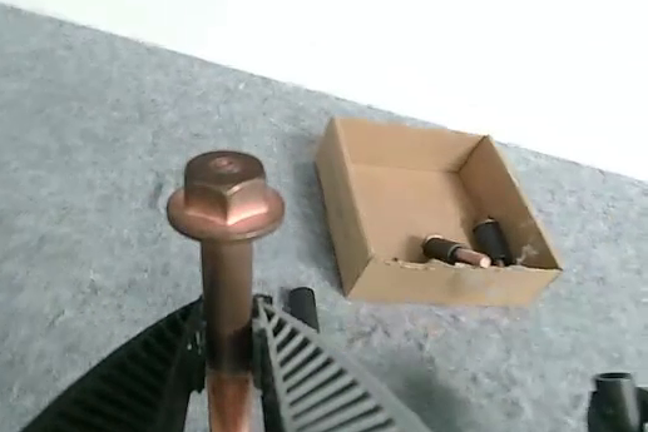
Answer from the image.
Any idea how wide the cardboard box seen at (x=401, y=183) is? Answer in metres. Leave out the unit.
0.162
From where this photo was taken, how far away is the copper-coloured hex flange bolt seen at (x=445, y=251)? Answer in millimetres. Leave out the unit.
404
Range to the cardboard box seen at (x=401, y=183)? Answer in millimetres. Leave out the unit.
480
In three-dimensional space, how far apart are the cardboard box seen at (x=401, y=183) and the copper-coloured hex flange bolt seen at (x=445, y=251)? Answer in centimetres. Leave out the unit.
9.4
